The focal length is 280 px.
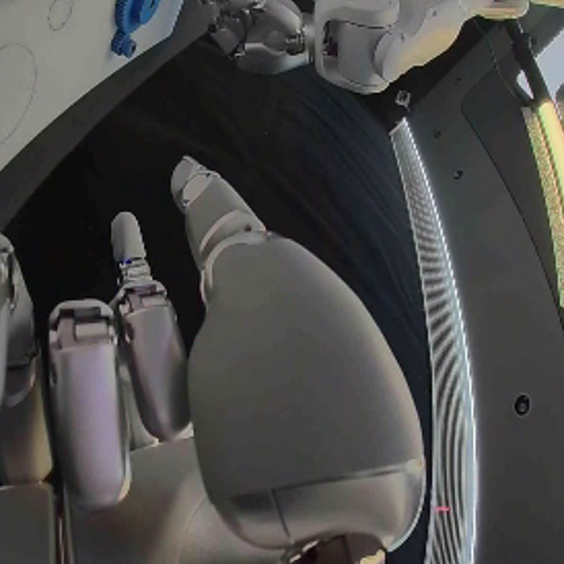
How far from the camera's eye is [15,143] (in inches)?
5.15

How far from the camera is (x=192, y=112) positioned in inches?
33.62

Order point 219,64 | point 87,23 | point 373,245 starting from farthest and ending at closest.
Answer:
point 373,245
point 219,64
point 87,23

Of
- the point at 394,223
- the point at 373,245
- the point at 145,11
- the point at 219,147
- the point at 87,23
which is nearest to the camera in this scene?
the point at 87,23

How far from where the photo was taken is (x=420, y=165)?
2273 mm

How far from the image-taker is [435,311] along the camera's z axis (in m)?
1.63

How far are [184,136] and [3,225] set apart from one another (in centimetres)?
70.2

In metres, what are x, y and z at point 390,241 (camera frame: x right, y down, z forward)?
(0.653, -0.186, 1.638)

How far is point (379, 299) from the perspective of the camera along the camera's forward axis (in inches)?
51.10

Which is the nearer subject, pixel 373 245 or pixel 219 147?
pixel 219 147

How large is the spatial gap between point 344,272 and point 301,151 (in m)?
0.50

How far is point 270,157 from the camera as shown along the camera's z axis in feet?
3.50

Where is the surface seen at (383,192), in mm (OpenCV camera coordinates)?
(725, -484, 1883)

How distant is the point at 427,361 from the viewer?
151.0 cm

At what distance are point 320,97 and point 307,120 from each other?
16.65 inches

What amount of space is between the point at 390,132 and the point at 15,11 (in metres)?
3.21

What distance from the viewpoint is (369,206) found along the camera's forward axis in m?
1.59

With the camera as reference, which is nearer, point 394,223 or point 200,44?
point 200,44

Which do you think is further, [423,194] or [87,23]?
[423,194]

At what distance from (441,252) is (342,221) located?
0.94 meters

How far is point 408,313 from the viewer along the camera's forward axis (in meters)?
1.50

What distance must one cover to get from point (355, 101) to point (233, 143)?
6.125ft

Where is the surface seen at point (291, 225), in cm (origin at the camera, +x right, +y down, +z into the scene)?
(3.5, -16.2, 100.4)
